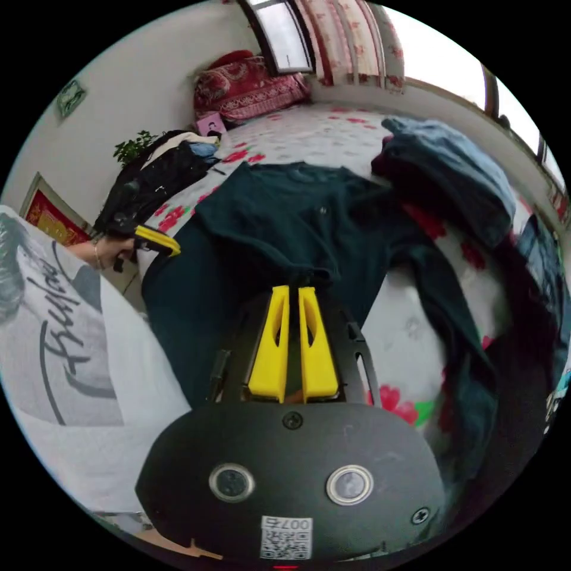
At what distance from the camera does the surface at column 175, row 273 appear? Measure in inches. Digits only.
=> 12.8
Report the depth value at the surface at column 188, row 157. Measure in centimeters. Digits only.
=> 52.9
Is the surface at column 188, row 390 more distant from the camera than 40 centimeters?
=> No.
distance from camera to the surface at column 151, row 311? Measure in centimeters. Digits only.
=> 31.1
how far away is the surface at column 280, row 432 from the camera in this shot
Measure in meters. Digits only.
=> 0.041
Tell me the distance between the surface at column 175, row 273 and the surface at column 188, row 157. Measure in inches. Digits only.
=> 24.6
